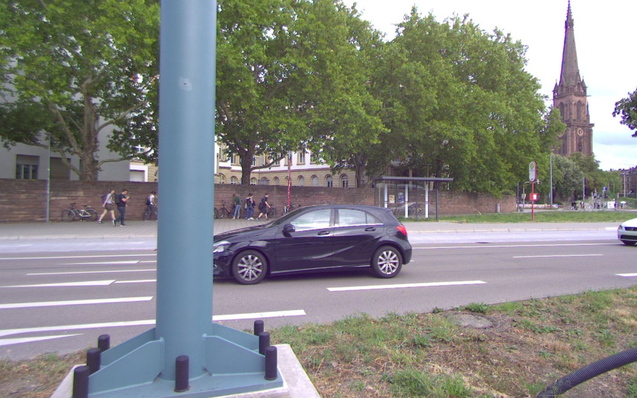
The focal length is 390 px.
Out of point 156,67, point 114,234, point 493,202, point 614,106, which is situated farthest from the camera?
point 493,202

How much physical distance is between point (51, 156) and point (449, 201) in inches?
1410

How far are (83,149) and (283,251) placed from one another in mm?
19849

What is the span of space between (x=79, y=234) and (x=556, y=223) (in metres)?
23.0

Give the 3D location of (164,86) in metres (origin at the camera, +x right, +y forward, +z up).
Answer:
(-0.87, 2.18, 0.61)

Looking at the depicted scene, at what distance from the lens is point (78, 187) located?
70.0ft

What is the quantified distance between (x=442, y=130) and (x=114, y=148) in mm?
24433

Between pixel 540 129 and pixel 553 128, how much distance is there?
4.39ft

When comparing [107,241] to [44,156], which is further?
[44,156]

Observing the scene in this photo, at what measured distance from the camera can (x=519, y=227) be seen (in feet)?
66.0

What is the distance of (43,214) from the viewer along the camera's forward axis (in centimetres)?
2062

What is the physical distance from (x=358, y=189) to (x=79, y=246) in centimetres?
2204

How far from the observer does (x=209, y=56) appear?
2.34 meters

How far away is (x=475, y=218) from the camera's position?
23.0m

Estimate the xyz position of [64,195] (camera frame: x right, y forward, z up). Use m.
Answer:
(-13.81, 21.07, 0.18)

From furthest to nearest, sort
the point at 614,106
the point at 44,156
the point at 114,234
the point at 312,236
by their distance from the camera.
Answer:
the point at 614,106 > the point at 44,156 > the point at 114,234 > the point at 312,236

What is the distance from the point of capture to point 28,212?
66.8 ft

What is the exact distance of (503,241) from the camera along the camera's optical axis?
14807 millimetres

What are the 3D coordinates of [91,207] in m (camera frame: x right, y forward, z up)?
(-12.52, 21.32, -0.44)

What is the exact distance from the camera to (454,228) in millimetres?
19281

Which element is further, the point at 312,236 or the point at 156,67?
the point at 312,236

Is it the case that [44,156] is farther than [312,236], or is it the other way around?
[44,156]

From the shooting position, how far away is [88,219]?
66.6 ft
